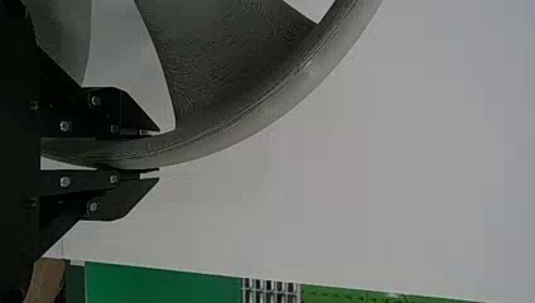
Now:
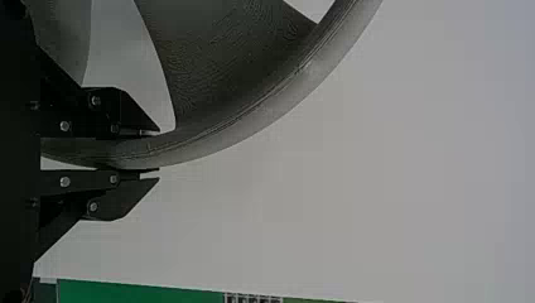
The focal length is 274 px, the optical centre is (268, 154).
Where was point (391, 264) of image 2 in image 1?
[395, 256]
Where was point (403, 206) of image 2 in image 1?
[407, 200]
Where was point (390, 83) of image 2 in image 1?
[395, 79]
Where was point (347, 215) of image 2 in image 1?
[352, 207]
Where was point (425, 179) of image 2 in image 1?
[430, 174]
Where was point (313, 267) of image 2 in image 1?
[318, 257]
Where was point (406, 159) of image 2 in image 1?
[411, 154]
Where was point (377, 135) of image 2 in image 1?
[382, 130]
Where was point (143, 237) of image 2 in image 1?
[160, 225]
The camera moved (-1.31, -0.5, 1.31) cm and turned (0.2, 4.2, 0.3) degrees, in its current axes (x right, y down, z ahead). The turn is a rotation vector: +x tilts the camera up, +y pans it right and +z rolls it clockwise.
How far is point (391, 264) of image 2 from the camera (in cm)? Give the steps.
Same point in image 1: (395, 256)
Lens distortion: small
Without the rotation = (395, 256) rotated by (-0.2, -4.2, -0.3) degrees = (372, 253)
Disparity in x = 372 - 391 = -19 px
Pixels from centre = 372 - 268 = 104 px
Depth = (focal length * move right - pixels from centre * move ahead) / disparity = (274 * (-1.31) - 104 * 1.31) / (-19) = (-358.94 - 136.24) / (-19) = -495.18 / (-19) = 26.1 cm
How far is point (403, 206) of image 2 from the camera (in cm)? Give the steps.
Same point in image 1: (407, 200)
Lens distortion: small
Without the rotation = (407, 200) rotated by (-0.2, -4.2, -0.3) degrees = (383, 199)
Disparity in x = 383 - 403 = -20 px
Pixels from centre = 383 - 268 = 115 px
Depth = (focal length * move right - pixels from centre * move ahead) / disparity = (274 * (-1.31) - 115 * 1.31) / (-20) = (-358.94 - 150.65) / (-20) = -509.59 / (-20) = 25.5 cm
